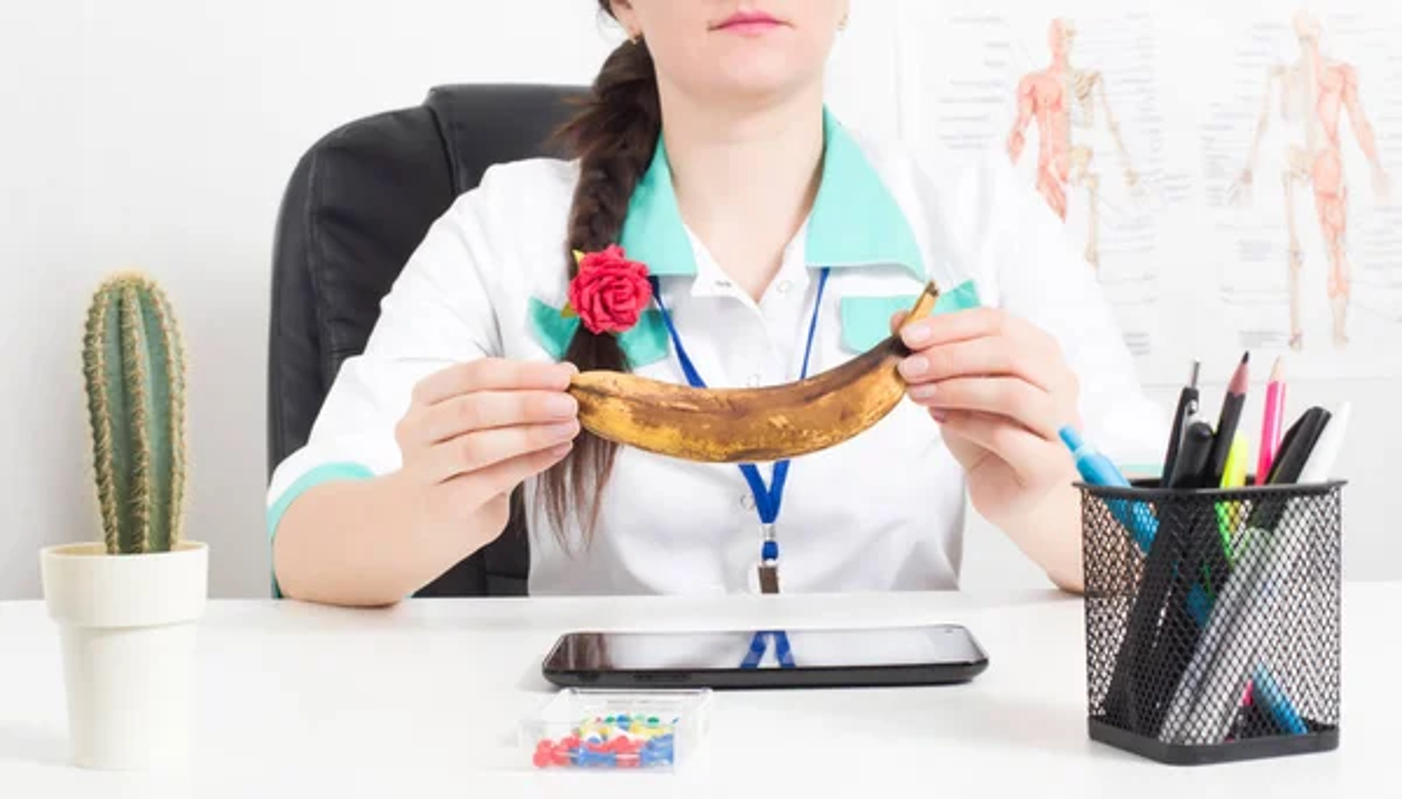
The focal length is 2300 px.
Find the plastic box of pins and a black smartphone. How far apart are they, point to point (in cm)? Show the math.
Plastic box of pins: at (618, 730), depth ≈ 85.9 cm
Black smartphone: at (767, 667), depth ≈ 97.3 cm
Offset across the image ≈ 6.0 cm
Depth offset = 97.3 − 85.9 = 11.4 cm
Distance = √(offset across the image² + depth offset²) = √(6.0² + 11.4²) = 12.9 cm
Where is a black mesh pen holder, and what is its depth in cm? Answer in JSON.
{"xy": [1213, 620], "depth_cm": 83.0}
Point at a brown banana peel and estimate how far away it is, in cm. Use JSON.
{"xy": [748, 410], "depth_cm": 108.6}
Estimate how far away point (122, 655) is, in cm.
84.9
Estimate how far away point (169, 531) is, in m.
0.847
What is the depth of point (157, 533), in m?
0.845
